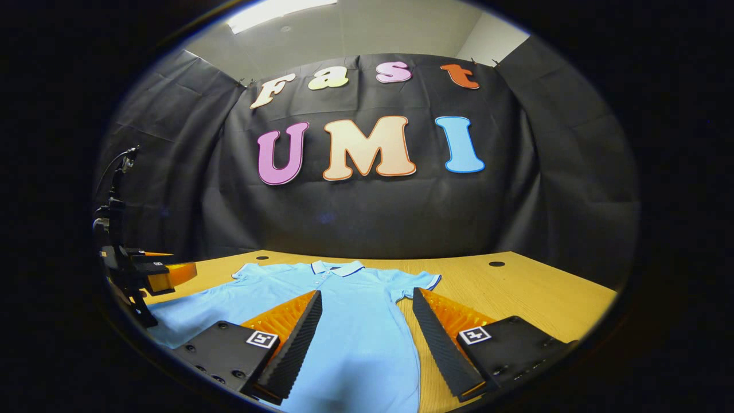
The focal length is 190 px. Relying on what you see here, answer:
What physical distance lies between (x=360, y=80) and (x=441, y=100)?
16.87 inches

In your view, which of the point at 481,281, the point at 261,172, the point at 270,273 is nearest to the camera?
the point at 481,281

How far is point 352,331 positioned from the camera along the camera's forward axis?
0.22 m

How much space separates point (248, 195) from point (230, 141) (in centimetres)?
43.9

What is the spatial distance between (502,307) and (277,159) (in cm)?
96.6

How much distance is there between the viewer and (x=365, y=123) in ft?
2.31

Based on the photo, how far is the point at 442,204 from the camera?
63.3 cm

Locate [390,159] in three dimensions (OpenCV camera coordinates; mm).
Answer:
(93, -225, 674)

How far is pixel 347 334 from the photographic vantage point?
0.22 metres

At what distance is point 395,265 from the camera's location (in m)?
0.58

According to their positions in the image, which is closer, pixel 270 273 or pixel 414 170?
pixel 270 273

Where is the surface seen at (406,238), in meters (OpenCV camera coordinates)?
(0.151, 0.115, 0.670)

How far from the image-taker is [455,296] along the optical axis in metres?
0.31

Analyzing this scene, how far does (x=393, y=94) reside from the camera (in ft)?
2.27

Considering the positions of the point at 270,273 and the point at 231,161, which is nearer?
the point at 270,273

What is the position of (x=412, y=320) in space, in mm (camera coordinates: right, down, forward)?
(77, 206, 248)

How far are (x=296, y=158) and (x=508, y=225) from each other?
3.172ft

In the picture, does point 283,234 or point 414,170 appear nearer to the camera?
point 414,170

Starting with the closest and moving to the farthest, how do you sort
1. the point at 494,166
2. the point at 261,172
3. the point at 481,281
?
the point at 481,281 < the point at 494,166 < the point at 261,172

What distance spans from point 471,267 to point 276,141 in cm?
97.7

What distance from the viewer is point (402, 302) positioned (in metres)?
0.32

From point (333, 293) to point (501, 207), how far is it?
2.280ft

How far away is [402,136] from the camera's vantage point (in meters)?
0.67
